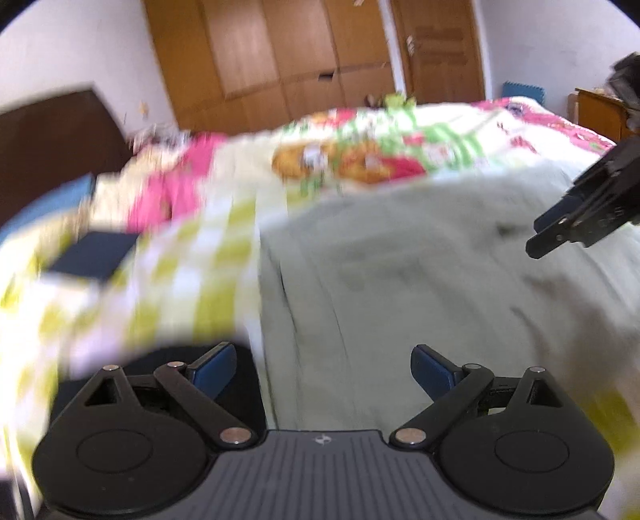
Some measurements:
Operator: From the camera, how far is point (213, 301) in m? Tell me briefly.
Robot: Point (213, 301) sits about 0.321 m away.
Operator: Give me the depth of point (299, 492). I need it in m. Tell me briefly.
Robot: 0.044 m from the camera.
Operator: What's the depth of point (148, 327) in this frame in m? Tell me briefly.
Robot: Looks like 0.305 m.
